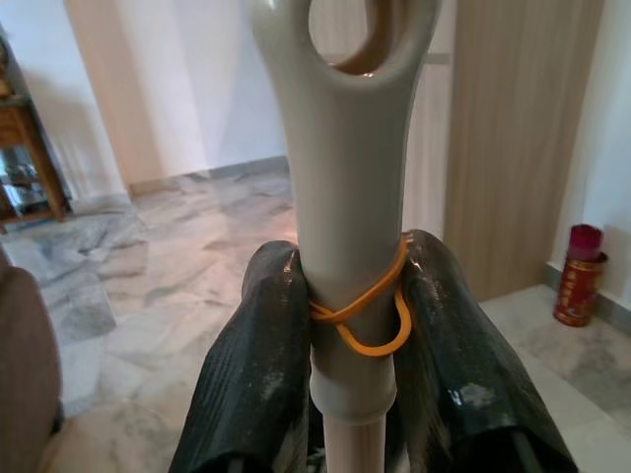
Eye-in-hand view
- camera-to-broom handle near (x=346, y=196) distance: 3 inches.
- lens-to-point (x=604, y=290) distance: 46 inches.
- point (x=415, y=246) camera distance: 3 inches.
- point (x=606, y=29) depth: 40 inches.
